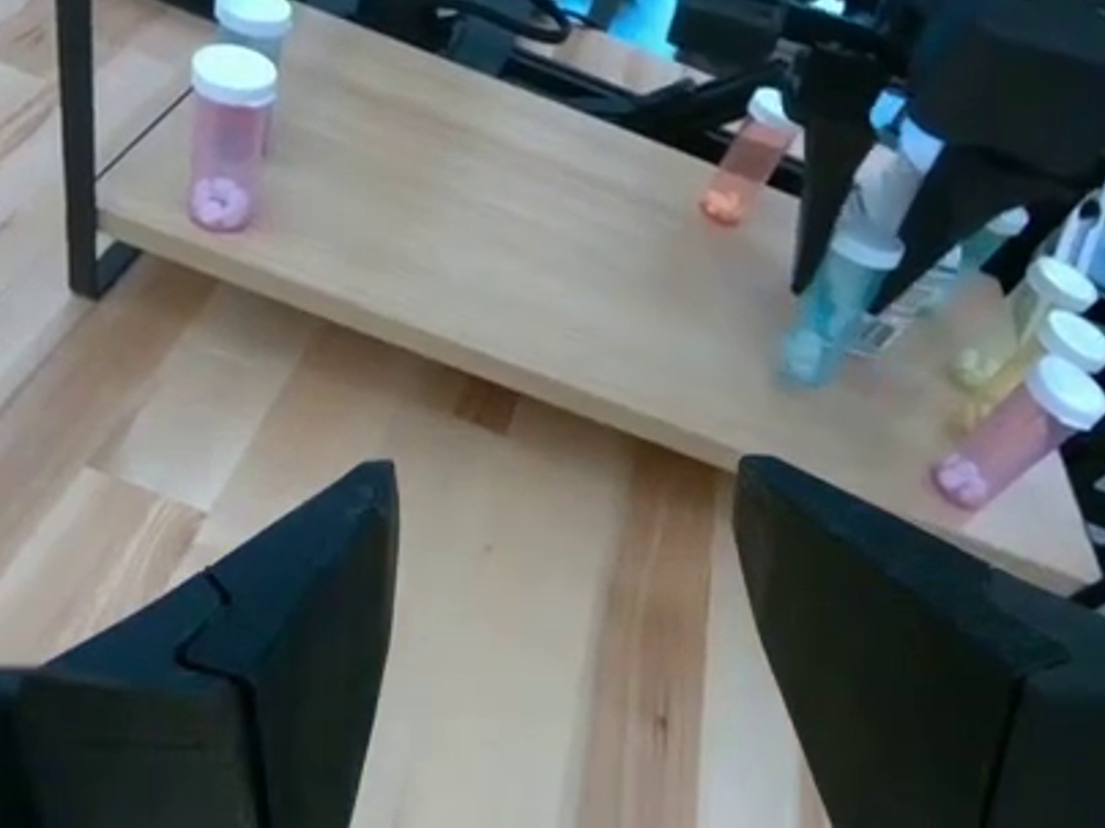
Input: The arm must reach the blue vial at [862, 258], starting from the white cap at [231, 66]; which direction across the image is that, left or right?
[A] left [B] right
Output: [B]
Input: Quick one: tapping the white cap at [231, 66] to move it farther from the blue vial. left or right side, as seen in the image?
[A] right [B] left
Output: [A]
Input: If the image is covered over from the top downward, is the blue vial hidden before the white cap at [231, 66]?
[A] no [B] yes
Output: [A]
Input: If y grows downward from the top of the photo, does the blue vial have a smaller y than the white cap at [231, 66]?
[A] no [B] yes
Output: [A]
